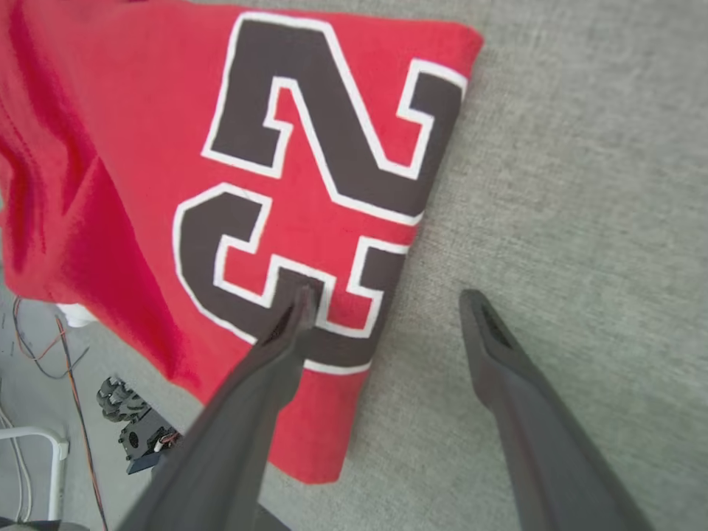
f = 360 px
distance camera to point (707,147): 7.5 centimeters.
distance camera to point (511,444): 6.9 centimeters.
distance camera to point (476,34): 9.1 centimeters.
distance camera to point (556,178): 9.0 centimeters.
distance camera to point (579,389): 9.3 centimeters.
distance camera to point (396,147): 10.1 centimeters.
